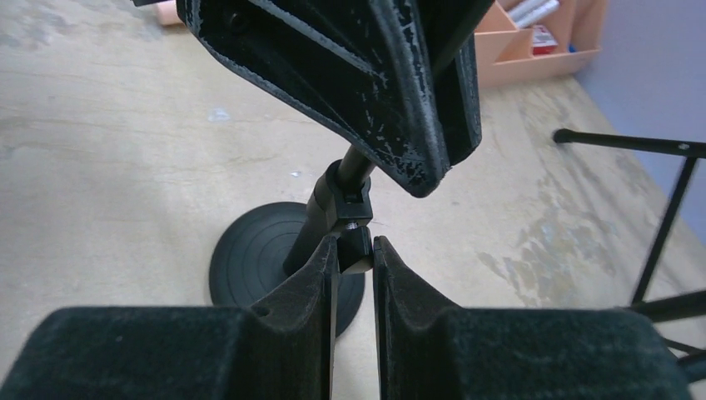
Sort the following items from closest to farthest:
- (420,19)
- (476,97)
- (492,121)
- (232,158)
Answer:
1. (420,19)
2. (476,97)
3. (232,158)
4. (492,121)

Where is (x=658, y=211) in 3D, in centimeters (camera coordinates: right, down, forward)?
(38.4, 0.7, 45.8)

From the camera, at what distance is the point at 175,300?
23.8 cm

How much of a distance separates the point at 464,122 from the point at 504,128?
36.6cm

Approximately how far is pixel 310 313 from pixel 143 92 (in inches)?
12.07

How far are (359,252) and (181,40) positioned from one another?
314 mm

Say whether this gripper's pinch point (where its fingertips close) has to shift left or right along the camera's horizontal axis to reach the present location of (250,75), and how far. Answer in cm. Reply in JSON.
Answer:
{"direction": "left", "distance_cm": 3.0}

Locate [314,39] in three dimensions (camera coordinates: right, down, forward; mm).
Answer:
(-11, -41, 88)

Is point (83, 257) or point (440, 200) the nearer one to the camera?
point (83, 257)

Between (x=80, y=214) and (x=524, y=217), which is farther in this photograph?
(x=524, y=217)

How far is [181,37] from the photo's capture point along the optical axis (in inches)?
13.26

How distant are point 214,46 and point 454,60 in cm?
6.6

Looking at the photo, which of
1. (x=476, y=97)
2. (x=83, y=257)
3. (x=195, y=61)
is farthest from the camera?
(x=195, y=61)

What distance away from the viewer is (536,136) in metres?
0.446

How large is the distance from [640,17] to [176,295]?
25.22 inches

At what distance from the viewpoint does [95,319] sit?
0.111 ft

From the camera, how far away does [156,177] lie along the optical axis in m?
0.271

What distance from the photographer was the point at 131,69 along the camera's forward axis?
305mm

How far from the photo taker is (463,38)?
8.4 centimetres

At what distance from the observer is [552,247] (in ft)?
1.210

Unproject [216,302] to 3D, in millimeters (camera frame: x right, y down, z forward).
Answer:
(-93, 63, 235)

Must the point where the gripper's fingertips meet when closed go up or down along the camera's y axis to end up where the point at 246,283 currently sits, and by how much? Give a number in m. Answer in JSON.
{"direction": "down", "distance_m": 0.036}

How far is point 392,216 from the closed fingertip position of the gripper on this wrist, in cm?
17.7

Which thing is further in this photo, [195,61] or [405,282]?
[195,61]

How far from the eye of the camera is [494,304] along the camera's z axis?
31.5 cm

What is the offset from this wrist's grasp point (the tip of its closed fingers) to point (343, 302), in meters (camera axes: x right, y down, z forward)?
(-0.010, 0.055, 0.115)

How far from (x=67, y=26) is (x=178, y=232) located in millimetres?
214
